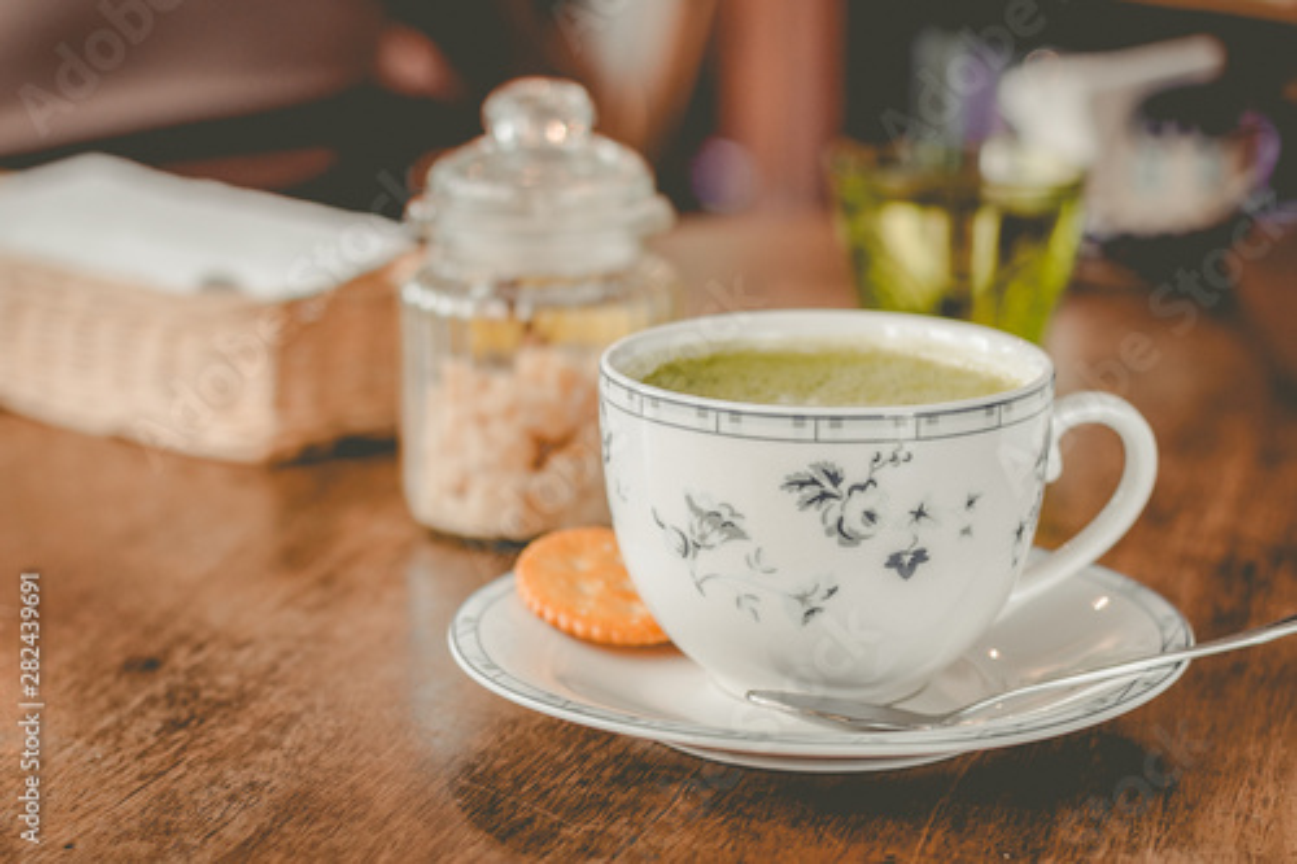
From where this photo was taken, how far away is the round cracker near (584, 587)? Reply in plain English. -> Roughly 18.7 inches from the viewpoint.
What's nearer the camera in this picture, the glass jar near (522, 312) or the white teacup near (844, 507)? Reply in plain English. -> The white teacup, I think.
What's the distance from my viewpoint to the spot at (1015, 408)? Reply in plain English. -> 16.5 inches.
